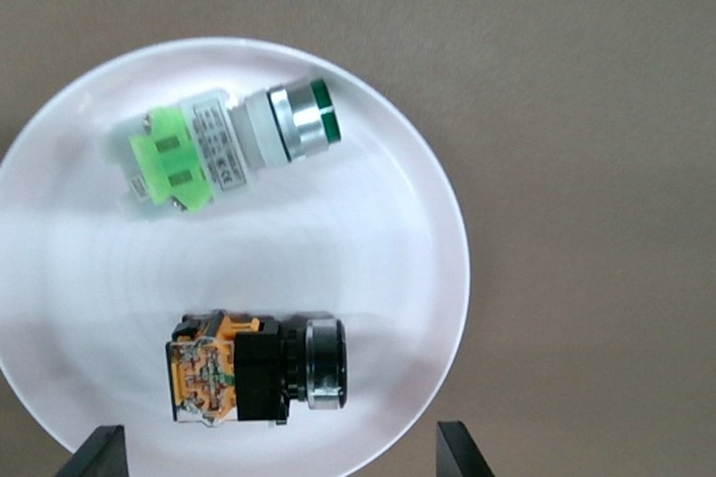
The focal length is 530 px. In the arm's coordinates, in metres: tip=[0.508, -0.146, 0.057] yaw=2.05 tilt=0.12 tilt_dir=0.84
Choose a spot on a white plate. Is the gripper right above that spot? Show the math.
White plate: pixel (349, 233)
Spot straight below the gripper: (281, 382)
Error right in the image ≈ 0.029 m
Error up in the image ≈ 0.051 m
Image right, in the arm's axes = (cos(yaw), sin(yaw)) = (cos(2.05), sin(2.05)) = (-0.461, 0.887)
Image up, in the arm's axes = (-sin(yaw), cos(yaw)) = (-0.887, -0.461)
Move = error right · image right + error up · image up = 0.029 · (-0.461, 0.887) + 0.051 · (-0.887, -0.461) = (-0.059, 0.002) m
Target = tip + move = (0.508, -0.146) + (-0.059, 0.002) = (0.449, -0.144) m
Distance to move = √((-0.059)² + 0.002²) = 0.059 m
Lined up (within 0.02 m)? 0.059 ≥ 0.02, so no
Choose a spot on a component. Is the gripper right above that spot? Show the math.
Component: pixel (238, 367)
Spot straight below the gripper: (281, 382)
Error right in the image ≈ -0.016 m
Error up in the image ≈ 0.006 m
Image right, in the arm's axes = (cos(yaw), sin(yaw)) = (cos(2.05), sin(2.05)) = (-0.461, 0.887)
Image up, in the arm's axes = (-sin(yaw), cos(yaw)) = (-0.887, -0.461)
Move = error right · image right + error up · image up = -0.016 · (-0.461, 0.887) + 0.006 · (-0.887, -0.461) = (0.002, -0.017) m
Target = tip + move = (0.508, -0.146) + (0.002, -0.017) = (0.510, -0.163) m
Distance to move = √(0.002² + (-0.017)²) = 0.017 m
Lined up (within 0.02 m)? 0.017 < 0.02, so yes
